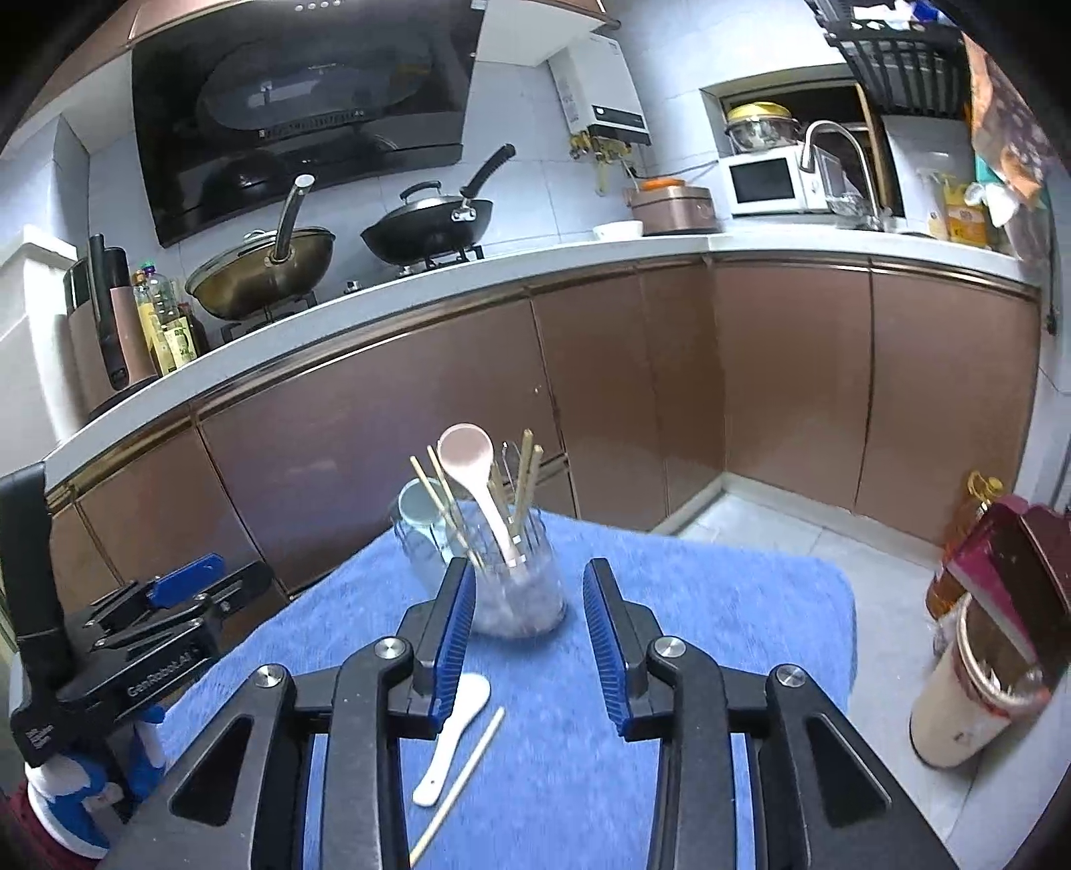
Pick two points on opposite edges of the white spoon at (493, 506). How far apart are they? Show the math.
Physical size ≈ 12.9 cm
Edge pixels: (453, 426), (518, 556)
Apparent size = √((518 − 453)² + (556 − 426)²) = 145 px
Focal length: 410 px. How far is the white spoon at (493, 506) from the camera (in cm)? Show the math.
Distance = focal length × physical size / apparent size = 410 × 12.9 / 145 = 36.5 cm
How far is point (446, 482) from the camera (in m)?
0.397
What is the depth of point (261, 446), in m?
0.487
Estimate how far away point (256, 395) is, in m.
0.467
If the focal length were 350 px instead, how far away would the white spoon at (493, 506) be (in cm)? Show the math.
Distance = focal length × physical size / apparent size = 350 × 12.9 / 145 = 31.1 cm
